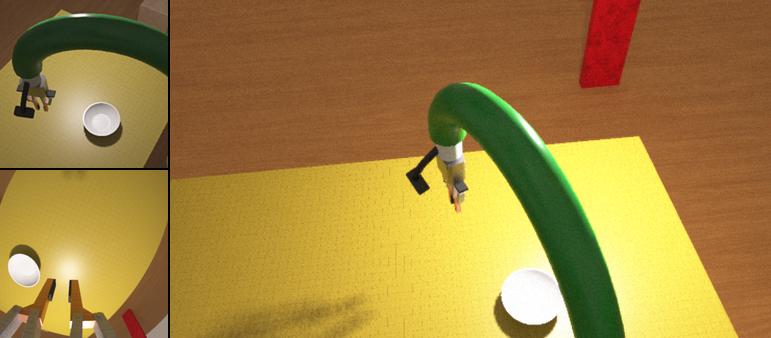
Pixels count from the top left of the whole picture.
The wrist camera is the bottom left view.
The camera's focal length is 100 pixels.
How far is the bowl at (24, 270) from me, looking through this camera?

~33.7 cm

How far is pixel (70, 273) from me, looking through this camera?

~36.6 cm

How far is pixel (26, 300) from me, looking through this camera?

~38.6 cm

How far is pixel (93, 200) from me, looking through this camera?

~29.9 cm

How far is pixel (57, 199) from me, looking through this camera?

~28.4 cm

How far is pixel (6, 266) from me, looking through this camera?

~32.7 cm

